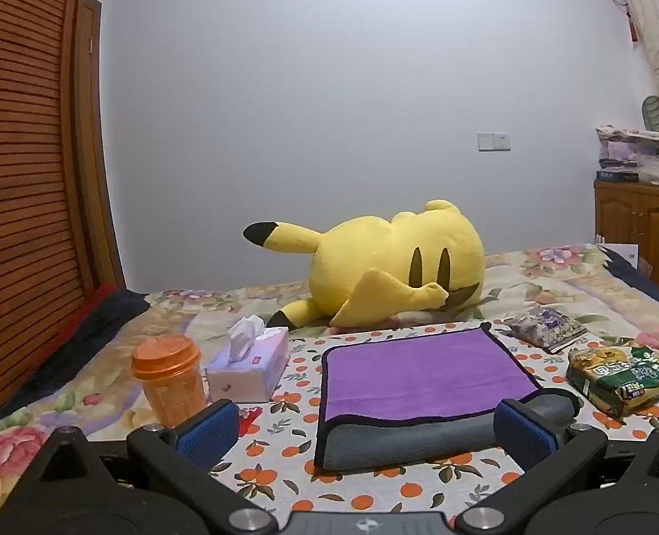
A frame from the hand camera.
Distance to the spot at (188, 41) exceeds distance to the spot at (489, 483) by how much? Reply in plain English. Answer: The additional distance from the camera to the spot at (188, 41), beyond the spot at (489, 483), is 1.37 m.
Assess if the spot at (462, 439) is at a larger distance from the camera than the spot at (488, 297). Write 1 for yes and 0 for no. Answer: 0
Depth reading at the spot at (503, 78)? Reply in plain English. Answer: From the viewpoint of this photo, the spot at (503, 78) is 1.66 m away.
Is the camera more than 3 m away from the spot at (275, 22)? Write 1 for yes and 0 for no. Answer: 0
